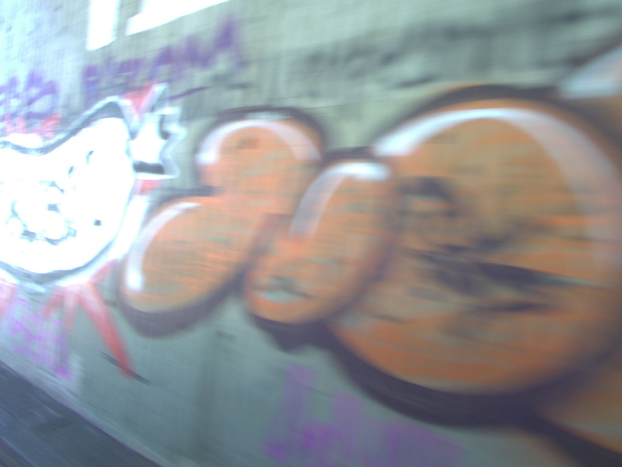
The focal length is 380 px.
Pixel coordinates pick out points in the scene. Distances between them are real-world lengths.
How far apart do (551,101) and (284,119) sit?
117 centimetres

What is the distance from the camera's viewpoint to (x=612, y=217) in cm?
117

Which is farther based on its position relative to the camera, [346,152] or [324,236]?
[324,236]

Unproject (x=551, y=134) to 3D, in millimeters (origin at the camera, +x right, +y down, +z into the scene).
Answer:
(838, -331, 1343)

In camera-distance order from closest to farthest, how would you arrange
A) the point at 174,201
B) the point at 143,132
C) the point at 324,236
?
the point at 324,236 → the point at 174,201 → the point at 143,132

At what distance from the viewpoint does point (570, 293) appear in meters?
1.18

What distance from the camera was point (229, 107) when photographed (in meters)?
2.11

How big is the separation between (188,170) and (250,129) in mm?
505

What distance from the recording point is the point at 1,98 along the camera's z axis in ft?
12.4

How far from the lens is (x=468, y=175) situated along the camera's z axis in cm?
145

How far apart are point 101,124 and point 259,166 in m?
1.54

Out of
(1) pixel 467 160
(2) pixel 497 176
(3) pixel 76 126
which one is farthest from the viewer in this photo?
(3) pixel 76 126

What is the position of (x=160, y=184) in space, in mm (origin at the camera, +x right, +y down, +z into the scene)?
(-952, -296, 2438)

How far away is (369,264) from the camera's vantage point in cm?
153

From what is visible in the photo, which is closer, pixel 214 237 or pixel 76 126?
pixel 214 237

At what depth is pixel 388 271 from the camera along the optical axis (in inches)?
62.1

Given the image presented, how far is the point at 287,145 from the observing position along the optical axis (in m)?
1.89

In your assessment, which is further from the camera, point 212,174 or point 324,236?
point 212,174

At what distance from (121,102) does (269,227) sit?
1.56m

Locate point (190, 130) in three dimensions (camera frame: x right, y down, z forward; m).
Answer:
(-0.71, -0.59, 2.29)

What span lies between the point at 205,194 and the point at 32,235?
6.84 feet

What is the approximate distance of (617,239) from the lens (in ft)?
3.70

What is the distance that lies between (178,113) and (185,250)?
80 centimetres
